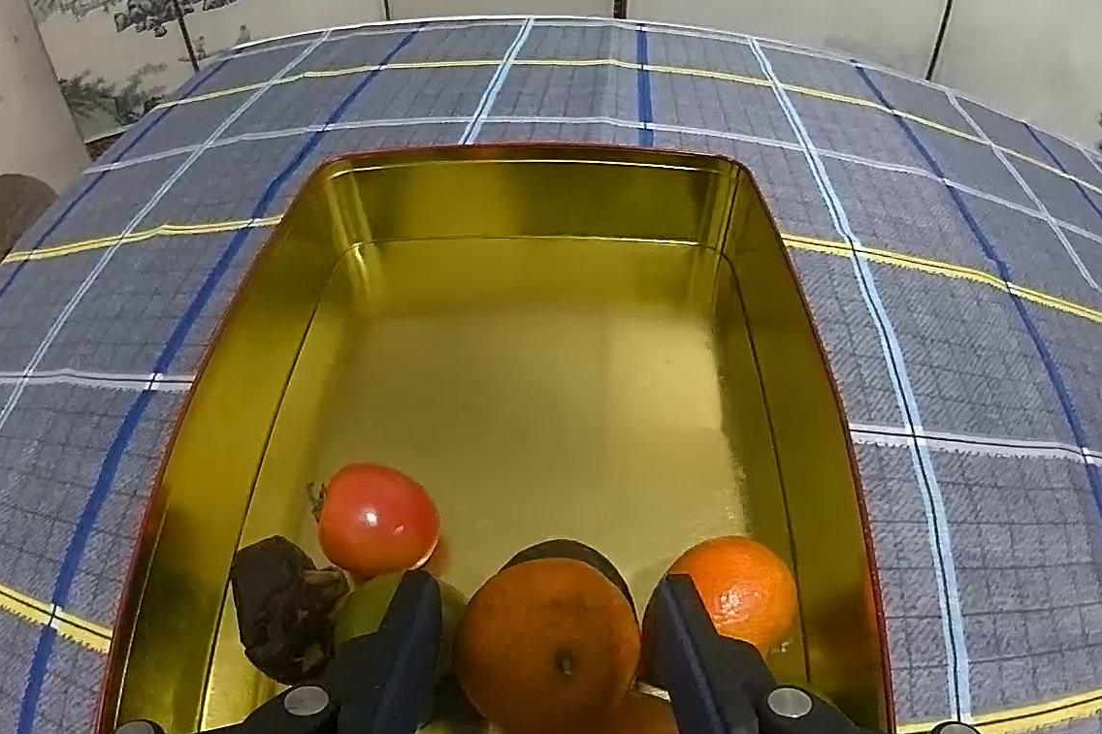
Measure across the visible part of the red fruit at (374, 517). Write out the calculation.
Physical span ~ 3.2 cm
Endpoints: (318, 527), (435, 507)
Span in the image = sqrt((435 - 318)**2 + (527 - 507)**2) = 119 px
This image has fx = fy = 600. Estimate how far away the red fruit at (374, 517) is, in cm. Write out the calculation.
Depth = focal length * physical span / span in the image = 600 * 3.2 / 119 = 16.1 cm
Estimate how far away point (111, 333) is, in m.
0.236
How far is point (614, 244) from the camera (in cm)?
24.9
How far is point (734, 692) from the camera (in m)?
0.076
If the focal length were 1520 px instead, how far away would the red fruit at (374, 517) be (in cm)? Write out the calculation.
Depth = focal length * physical span / span in the image = 1520 * 3.2 / 119 = 40.9 cm
